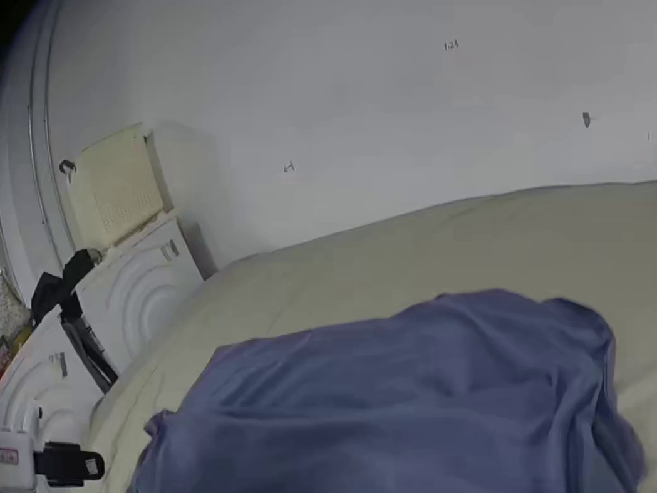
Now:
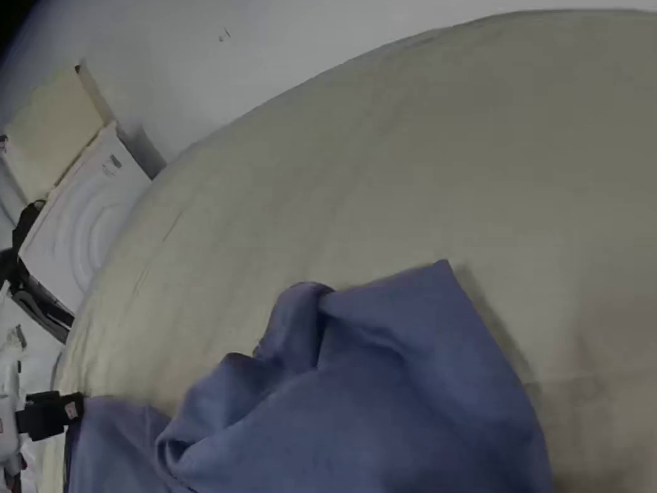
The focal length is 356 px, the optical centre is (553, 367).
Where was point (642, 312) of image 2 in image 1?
[619, 357]
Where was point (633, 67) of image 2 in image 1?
[609, 239]
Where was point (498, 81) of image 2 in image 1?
[530, 251]
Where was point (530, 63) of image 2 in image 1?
[547, 238]
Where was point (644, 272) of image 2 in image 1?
[619, 343]
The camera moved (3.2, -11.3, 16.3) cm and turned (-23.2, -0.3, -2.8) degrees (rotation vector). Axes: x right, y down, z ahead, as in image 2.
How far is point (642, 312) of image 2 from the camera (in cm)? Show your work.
Match in image 1: (619, 357)
Lens distortion: small
Corrected for the turn = (619, 357) rotated by (23.2, 0.3, 2.8) degrees = (632, 206)
Shift in y = 206 - 312 = -106 px
Pixels from centre = 206 - 367 = -161 px
Depth = (focal length × move down - pixels from centre × move ahead) / shift = (356 × (-11.3) - (-161) × 16.3) / (-106) = (-4022.8 - (-2624.3)) / (-106) = -1398.5 / (-106) = 13.2 cm
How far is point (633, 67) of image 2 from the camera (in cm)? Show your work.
Match in image 1: (609, 239)
Lens distortion: too large to triangulate
Depth ≈ 24.7 cm
